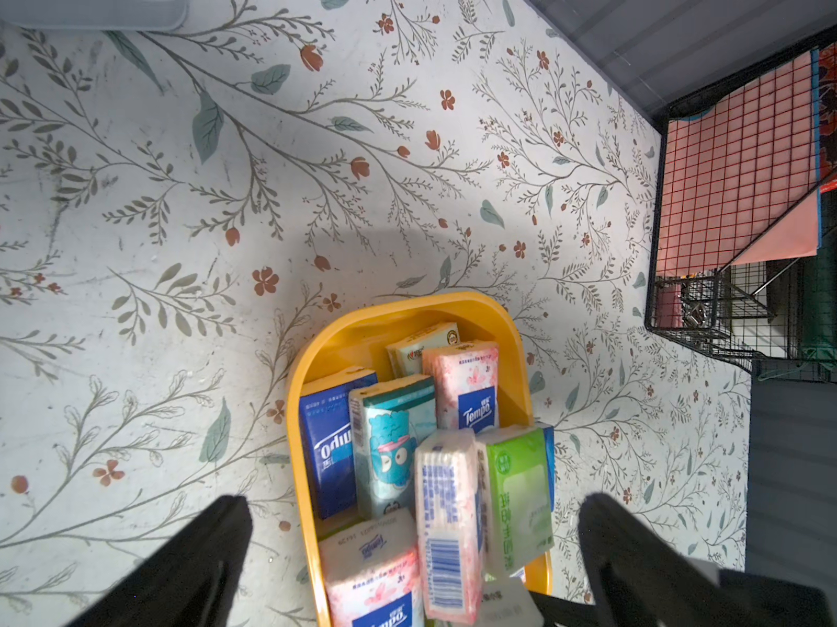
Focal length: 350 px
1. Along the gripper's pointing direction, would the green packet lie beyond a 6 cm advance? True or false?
true
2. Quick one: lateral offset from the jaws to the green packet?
6.0 cm right
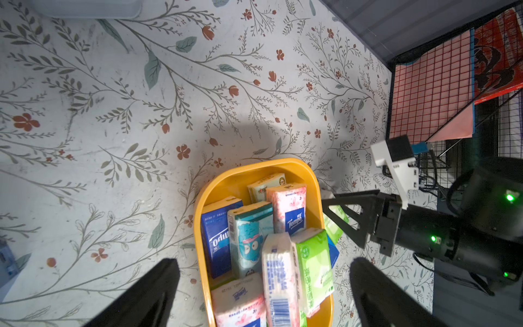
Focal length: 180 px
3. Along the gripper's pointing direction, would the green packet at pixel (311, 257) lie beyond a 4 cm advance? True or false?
true
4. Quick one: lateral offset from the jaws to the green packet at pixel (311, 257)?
5.6 cm right
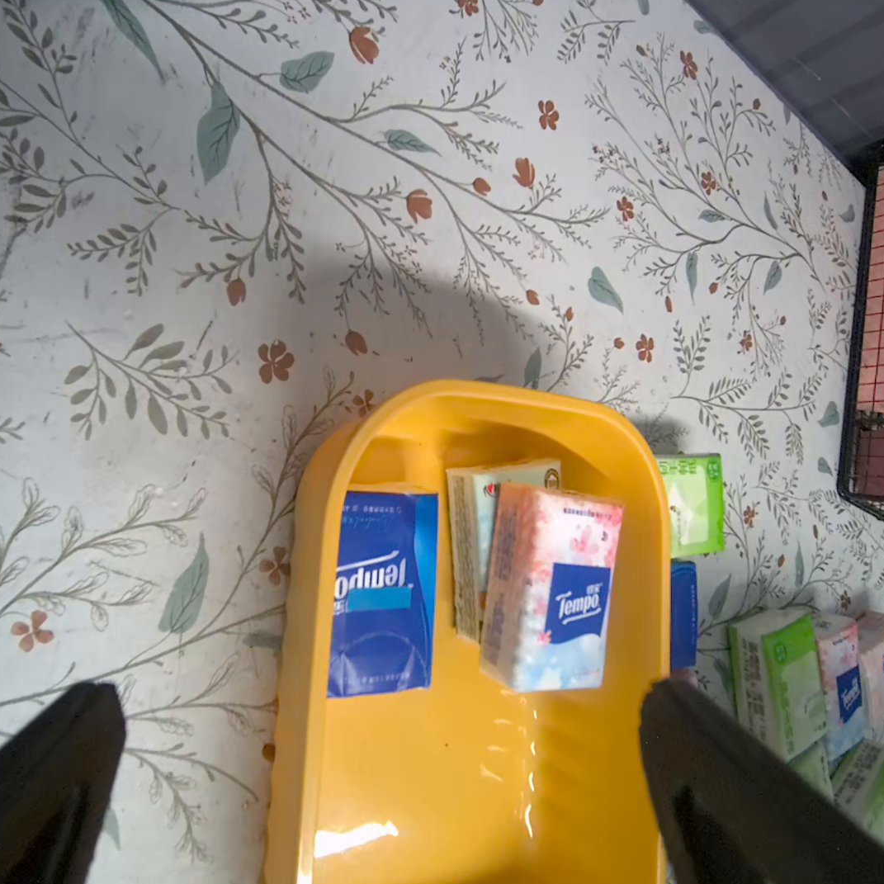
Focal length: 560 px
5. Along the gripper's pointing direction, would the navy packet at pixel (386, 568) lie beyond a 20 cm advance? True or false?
false
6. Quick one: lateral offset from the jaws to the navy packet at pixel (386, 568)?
0.6 cm right
